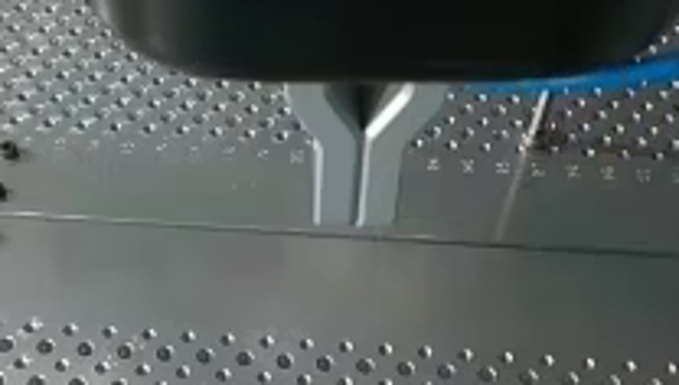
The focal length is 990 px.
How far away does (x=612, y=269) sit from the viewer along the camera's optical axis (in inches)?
21.40

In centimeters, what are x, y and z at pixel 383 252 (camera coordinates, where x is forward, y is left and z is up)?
(54.0, -2.4, -3.3)

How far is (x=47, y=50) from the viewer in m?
0.620

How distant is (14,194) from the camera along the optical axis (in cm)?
54.8

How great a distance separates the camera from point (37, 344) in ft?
1.610

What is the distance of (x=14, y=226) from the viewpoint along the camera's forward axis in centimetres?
53.4

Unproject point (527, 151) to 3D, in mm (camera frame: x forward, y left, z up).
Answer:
(592, -110, 24)

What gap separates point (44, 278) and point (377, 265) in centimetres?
17.6

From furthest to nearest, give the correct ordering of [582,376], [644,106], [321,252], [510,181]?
[644,106] > [510,181] > [321,252] > [582,376]

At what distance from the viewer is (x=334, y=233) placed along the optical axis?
0.547m

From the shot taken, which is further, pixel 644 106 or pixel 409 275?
pixel 644 106

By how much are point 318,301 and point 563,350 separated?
125mm

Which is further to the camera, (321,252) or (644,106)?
(644,106)

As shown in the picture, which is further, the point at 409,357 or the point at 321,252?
the point at 321,252

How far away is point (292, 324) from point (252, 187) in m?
0.092

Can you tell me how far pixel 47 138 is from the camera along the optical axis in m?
0.575

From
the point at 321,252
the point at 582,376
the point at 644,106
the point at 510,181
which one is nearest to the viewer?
the point at 582,376

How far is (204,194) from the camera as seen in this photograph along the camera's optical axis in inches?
21.92

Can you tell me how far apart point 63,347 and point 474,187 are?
24.4cm

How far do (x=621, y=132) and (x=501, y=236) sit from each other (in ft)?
0.376

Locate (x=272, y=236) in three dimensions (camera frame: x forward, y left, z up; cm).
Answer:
(54.2, 3.7, -2.4)

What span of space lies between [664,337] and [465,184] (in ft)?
0.437

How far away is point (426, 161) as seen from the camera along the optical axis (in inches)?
22.94
